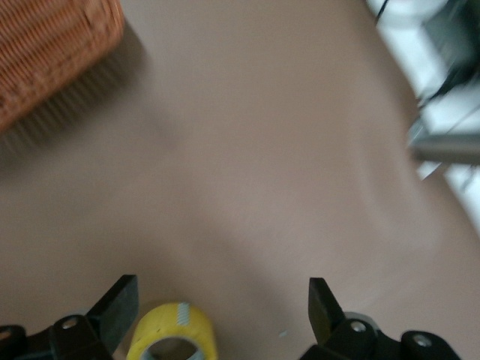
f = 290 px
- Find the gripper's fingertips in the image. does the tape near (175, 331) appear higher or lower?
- Lower.
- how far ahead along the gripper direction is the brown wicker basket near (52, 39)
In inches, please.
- 6.8 inches.
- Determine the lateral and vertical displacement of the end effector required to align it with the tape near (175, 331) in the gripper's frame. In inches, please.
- Left 2.7 inches; down 5.2 inches.
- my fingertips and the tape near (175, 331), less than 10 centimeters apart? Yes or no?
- No.
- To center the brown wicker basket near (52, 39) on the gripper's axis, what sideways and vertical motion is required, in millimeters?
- Left 199 millimeters; up 207 millimeters.
